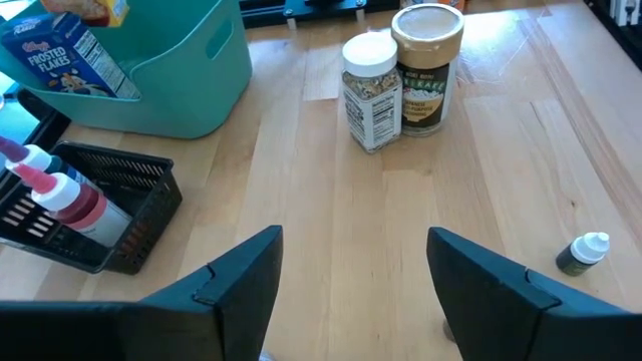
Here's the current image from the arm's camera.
One statement says the small dark bottle seen at 585,252 is right of the image centre; another says it is left. Which should be accepted, the first or the second? Return JSON. Answer: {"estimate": "the first"}
Swinging the camera right or left: which one points it more at the black basket seen at 132,175? Return JSON. Answer: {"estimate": "left"}
